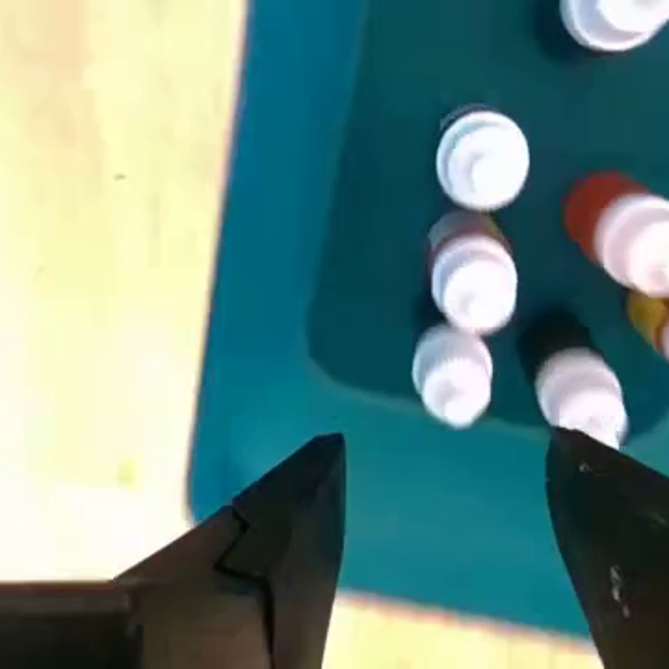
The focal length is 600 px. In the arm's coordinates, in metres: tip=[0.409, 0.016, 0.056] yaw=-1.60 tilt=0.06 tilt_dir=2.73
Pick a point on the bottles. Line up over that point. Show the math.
Bottles: pixel (478, 279)
Where the gripper would land: (432, 354)
Error right in the image ≈ 0.008 m
Error up in the image ≈ 0.023 m
Image right, in the arm's axes = (cos(yaw), sin(yaw)) = (cos(-1.60), sin(-1.60)) = (-0.029, -1.000)
Image up, in the arm's axes = (-sin(yaw), cos(yaw)) = (1.000, -0.029)
Move = error right × image right + error up × image up = 0.008 × (-0.029, -1.000) + 0.023 × (1.000, -0.029) = (0.023, -0.009) m
Target = tip + move = (0.409, 0.016) + (0.023, -0.009) = (0.432, 0.007) m
Length of the move = √(0.023² + (-0.009)²) = 0.025 m
Lined up before the move (within 0.02 m)? 0.025 ≥ 0.02, so no
